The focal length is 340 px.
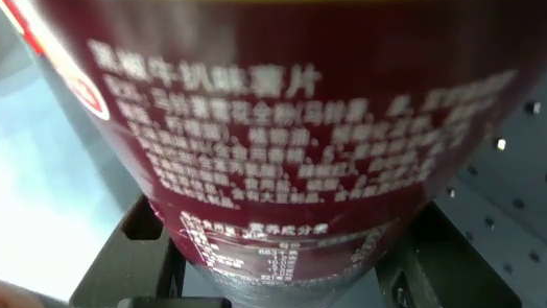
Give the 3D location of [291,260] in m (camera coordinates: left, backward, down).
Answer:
(-0.003, -0.068, 0.021)

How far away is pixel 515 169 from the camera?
0.483ft

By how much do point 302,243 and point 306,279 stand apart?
0.019 meters

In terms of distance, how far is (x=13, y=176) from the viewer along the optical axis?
0.811 feet

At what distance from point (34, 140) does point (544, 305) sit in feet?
1.119

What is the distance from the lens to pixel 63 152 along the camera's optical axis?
0.842 feet

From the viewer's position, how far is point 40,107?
0.916ft

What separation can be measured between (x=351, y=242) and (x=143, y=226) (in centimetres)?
5.2

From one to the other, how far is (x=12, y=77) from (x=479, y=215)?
0.376m

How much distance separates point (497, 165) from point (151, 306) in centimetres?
14.9

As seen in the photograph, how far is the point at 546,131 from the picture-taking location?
13.0 centimetres

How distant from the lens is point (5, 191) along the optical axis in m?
0.242

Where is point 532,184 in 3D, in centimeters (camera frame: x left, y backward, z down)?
(-10.4, -14.4, 1.2)

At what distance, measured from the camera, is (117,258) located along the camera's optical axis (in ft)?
0.254

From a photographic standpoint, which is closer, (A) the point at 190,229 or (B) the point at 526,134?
(A) the point at 190,229

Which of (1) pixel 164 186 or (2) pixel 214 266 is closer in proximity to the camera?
(1) pixel 164 186

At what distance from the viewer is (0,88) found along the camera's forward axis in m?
0.292

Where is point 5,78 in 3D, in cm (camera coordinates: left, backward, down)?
(24.6, -29.8, -6.9)

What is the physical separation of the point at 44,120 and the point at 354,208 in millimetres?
298

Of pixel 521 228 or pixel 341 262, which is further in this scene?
pixel 521 228

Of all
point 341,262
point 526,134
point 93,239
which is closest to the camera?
point 341,262

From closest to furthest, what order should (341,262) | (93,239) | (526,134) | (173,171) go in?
(173,171)
(341,262)
(526,134)
(93,239)

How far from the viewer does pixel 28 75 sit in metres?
0.299
